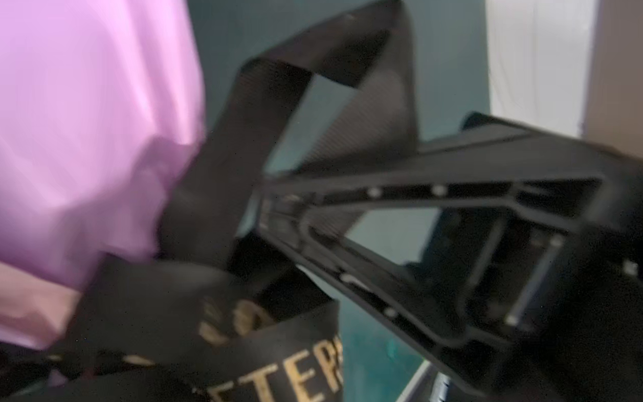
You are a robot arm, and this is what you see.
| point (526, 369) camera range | 0.10 m |
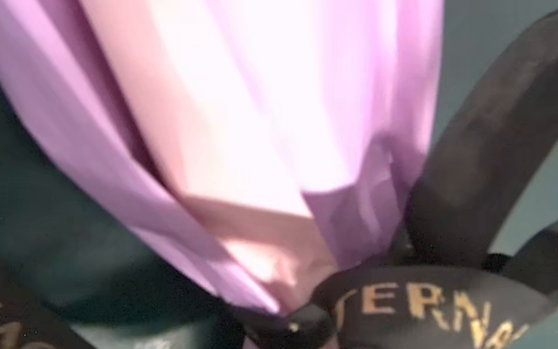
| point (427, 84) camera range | 0.14 m |
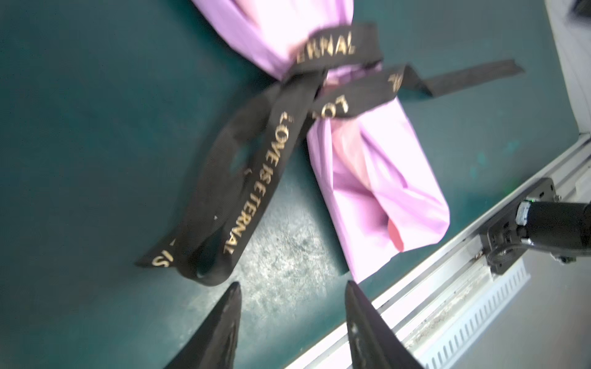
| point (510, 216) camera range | 0.30 m |
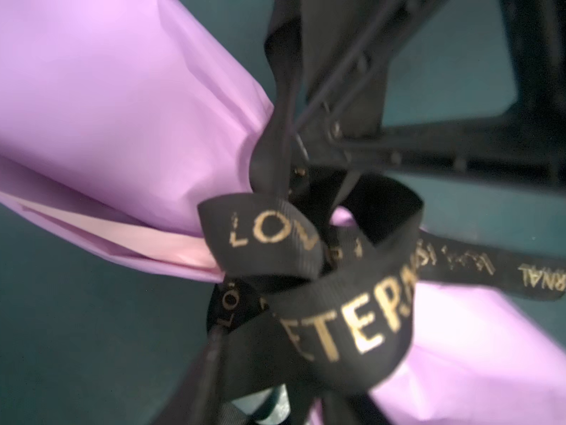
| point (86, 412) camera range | 0.14 m |
